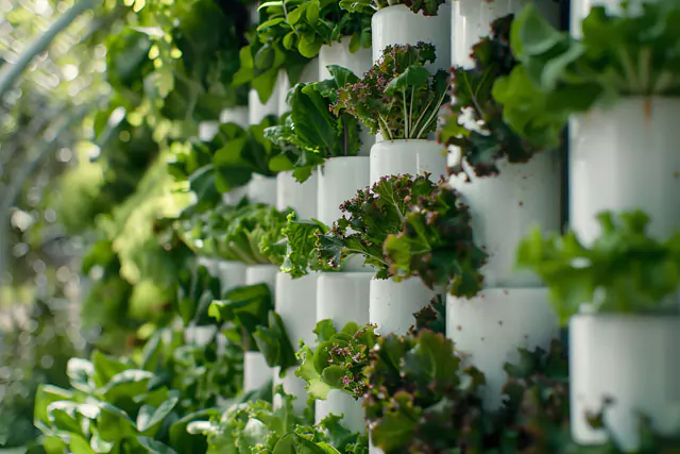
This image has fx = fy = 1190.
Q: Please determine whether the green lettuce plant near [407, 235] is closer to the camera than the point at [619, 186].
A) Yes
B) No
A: B)
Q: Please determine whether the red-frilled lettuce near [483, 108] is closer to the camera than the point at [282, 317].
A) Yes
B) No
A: A)
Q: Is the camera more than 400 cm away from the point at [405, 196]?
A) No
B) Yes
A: A)
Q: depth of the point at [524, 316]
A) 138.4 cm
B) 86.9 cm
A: A)
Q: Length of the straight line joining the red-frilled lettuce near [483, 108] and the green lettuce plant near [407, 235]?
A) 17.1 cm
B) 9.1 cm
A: A)
